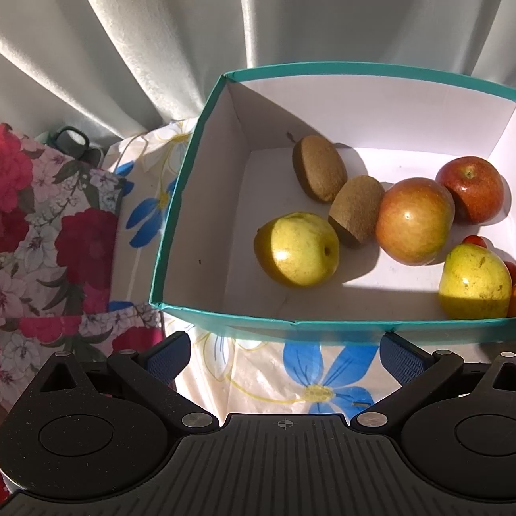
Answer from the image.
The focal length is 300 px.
[request] Rebuilding this photo as paper cutout layers, should the dark mug be placed behind the small yellow-green apple at (299,248)?
[reply] yes
[request] In a mirror-image copy of this picture, where would the small yellow-green apple at (299,248) be relative to the large red-green apple at (414,220): right or left?
[reply] right
[request] Which side of the red apple at (470,189), left or right as the camera sees it, would you poke so that it slides farther from the small yellow-green apple at (299,248)?
[reply] left
[request] Would the yellow pear-like fruit at (476,282) have to move leftward in the picture to reach its centre?
[reply] yes
[request] Would the dark mug lead if the dark mug and the large red-green apple at (414,220) got reeled in toward the camera together?
[reply] no
[request] Sweeping your eyes across this photo in one direction, from which side, left or right, should you start so that the dark mug is seen before the red apple at (470,189)?
[reply] left
